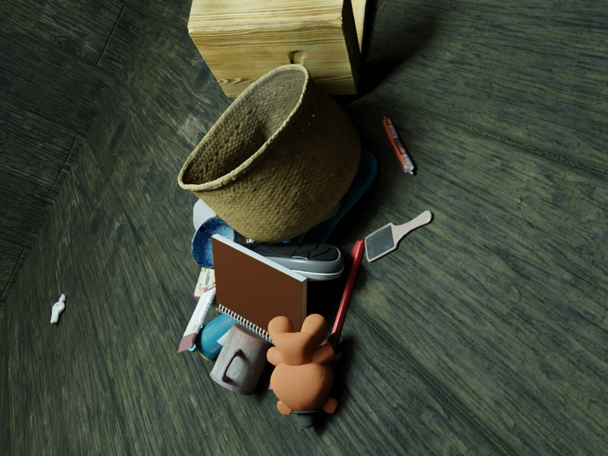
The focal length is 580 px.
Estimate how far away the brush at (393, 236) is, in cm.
92.7
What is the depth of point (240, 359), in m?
1.02
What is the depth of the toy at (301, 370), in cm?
91.8
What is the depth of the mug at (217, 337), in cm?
117.7
